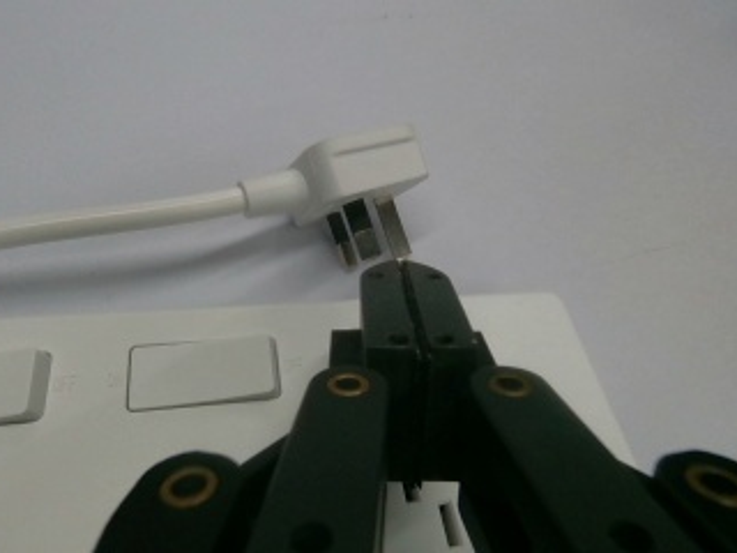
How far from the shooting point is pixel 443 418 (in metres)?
0.077

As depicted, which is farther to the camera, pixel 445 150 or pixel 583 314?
pixel 445 150

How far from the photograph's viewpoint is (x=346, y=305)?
4.01 inches

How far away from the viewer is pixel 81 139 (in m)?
0.158

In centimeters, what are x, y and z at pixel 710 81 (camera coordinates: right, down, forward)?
(19.0, -10.9, 28.5)

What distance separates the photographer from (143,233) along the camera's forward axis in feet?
0.473

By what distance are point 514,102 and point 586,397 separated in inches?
6.00

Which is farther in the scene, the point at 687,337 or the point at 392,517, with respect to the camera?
the point at 687,337

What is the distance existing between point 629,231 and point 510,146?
57 millimetres

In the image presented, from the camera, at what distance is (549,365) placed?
0.122 m

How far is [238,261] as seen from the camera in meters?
0.147

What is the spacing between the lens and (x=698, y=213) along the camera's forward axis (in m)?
0.214

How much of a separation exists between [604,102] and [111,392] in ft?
0.813

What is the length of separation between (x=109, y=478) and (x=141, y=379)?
19mm

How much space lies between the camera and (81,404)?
9.1cm

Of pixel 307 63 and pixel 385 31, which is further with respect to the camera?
pixel 385 31

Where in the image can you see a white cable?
(42, 226)

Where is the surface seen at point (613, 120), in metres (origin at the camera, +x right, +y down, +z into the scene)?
(0.115, -0.073, 0.238)

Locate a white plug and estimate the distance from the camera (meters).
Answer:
[362, 183], 0.132 meters

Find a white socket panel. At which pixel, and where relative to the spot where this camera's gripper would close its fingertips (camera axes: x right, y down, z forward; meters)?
(206, 381), offset (-0.037, 0.013, -0.015)
